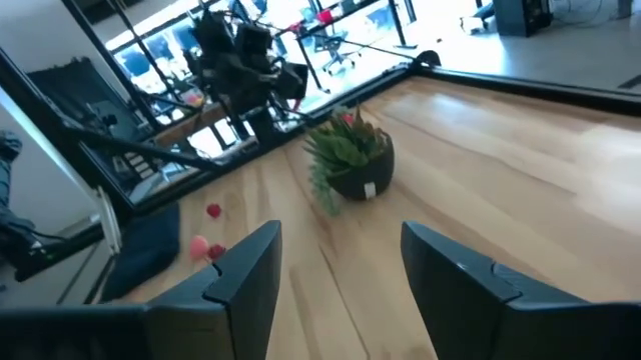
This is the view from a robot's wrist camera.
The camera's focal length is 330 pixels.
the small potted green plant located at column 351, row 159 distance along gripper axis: 26.4 centimetres.
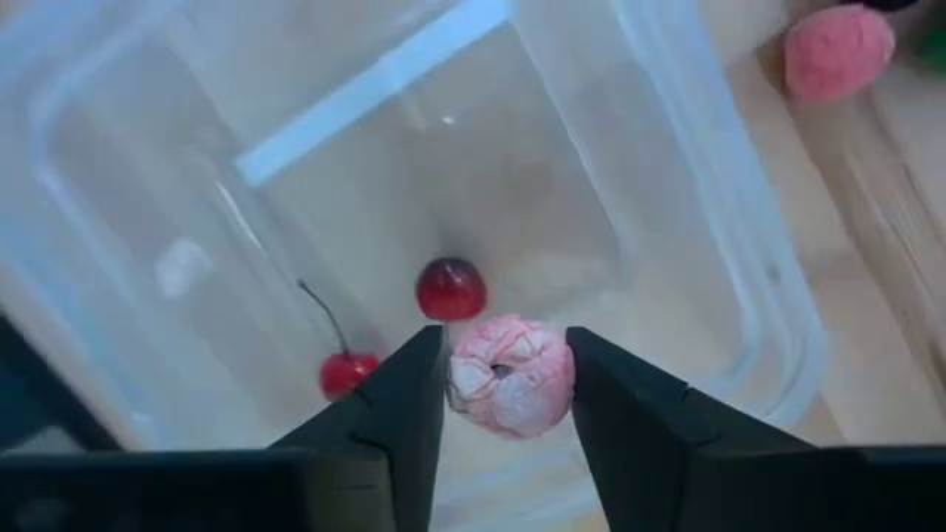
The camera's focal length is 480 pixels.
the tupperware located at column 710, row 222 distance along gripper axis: 7.1 centimetres.
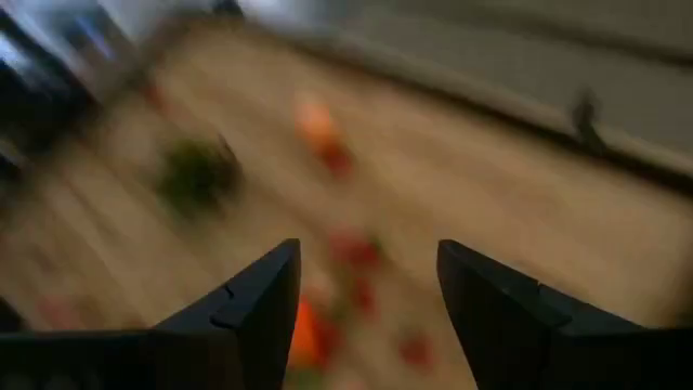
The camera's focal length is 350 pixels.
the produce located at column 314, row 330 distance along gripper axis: 20.4 centimetres.
